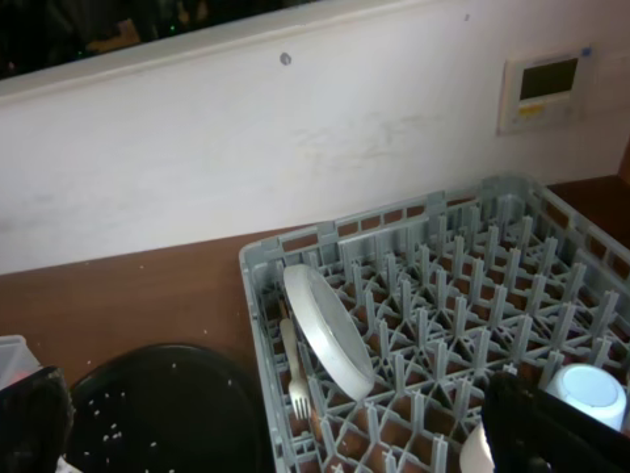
which of pixel x=288, y=308 and pixel x=410, y=386 does the camera see from farther away
A. pixel x=288, y=308 B. pixel x=410, y=386
-> A
What distance separates pixel x=502, y=331 from the camera?
A. 607 mm B. 2763 mm C. 1294 mm
-> A
At what distance from the camera does pixel x=520, y=134 appear?
A. 367 mm B. 794 mm
-> B
Depth check: which is nearer the camera, pixel x=339, y=294 or pixel x=196, y=401?
A. pixel x=196, y=401 B. pixel x=339, y=294
-> A
I'd like the distance from the camera to pixel x=112, y=359.
A. 683 mm B. 481 mm C. 339 mm
-> A
How far apart, point to point, are pixel x=112, y=359 and pixel x=196, y=401?
A. 194 mm B. 137 mm C. 275 mm
-> A
